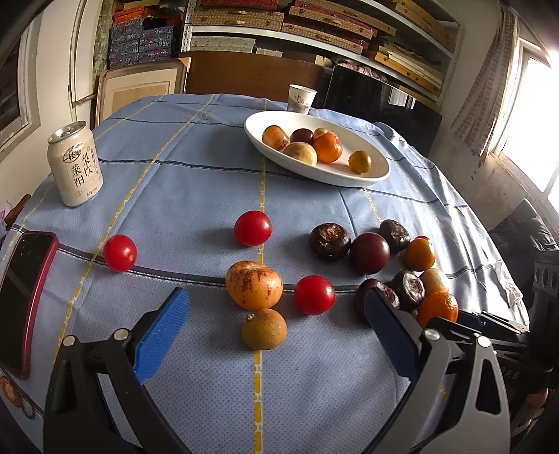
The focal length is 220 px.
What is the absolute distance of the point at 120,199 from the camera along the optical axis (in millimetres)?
197

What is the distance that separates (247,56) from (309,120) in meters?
0.982

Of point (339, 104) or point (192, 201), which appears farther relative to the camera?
point (339, 104)

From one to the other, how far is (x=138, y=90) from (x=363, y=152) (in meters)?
1.345

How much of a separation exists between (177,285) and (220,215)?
0.086m

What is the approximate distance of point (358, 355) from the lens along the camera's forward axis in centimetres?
13.5

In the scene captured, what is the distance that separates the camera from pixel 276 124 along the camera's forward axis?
0.380 meters

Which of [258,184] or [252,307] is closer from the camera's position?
[252,307]

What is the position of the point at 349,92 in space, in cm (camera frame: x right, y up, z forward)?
(44.7, 83.8, 105.9)

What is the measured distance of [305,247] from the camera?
20.5 centimetres

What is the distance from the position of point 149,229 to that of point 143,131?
0.260m

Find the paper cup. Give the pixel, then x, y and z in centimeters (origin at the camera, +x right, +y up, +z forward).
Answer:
(301, 99), at (6.2, 32.1, 45.3)

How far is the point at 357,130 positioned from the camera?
55.4 centimetres

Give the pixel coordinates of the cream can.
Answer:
[75, 164]

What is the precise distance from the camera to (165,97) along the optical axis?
480mm

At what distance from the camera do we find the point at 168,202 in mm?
210

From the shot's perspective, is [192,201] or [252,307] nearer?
[252,307]

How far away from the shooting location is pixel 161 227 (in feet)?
0.608

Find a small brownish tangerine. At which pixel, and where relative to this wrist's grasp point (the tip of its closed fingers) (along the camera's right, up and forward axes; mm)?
[264,329], offset (-7, -26, -9)

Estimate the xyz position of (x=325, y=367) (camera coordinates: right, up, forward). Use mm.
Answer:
(34, -96, 126)
